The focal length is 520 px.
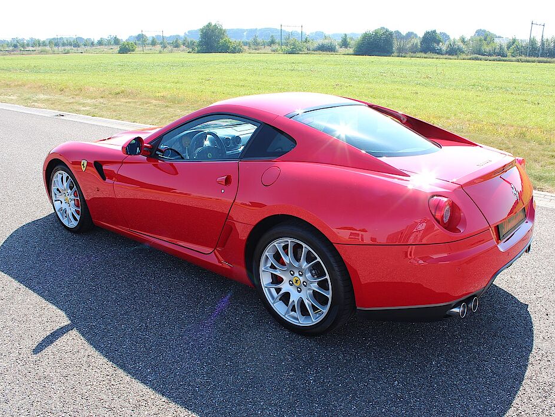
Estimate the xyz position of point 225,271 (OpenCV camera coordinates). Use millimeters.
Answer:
(-354, 434, 3568)

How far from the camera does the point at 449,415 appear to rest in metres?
2.52

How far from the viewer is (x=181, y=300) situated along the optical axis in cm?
371

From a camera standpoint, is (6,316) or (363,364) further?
(6,316)

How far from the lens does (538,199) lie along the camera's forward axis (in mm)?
6037

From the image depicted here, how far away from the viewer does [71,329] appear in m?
3.34

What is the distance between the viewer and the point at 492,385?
273 cm

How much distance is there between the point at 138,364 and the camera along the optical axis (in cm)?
297

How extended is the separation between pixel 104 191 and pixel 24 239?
3.66ft

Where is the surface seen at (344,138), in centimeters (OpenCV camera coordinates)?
(43, -45, 331)

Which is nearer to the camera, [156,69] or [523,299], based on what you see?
[523,299]

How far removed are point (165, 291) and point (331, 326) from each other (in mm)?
1406

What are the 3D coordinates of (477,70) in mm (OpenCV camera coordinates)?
(17545, -12055, 45176)

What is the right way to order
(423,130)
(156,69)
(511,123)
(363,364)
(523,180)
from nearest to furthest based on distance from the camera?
(363,364) < (523,180) < (423,130) < (511,123) < (156,69)

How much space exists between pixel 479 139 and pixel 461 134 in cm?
68

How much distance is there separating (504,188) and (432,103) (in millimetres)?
17459

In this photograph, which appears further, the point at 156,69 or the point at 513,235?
the point at 156,69

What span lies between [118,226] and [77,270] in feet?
1.55

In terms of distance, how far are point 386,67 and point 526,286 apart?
49169 mm

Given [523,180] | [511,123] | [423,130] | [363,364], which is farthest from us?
[511,123]

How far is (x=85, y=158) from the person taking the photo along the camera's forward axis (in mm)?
4552

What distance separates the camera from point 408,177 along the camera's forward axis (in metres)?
2.89

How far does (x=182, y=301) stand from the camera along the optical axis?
3699 millimetres
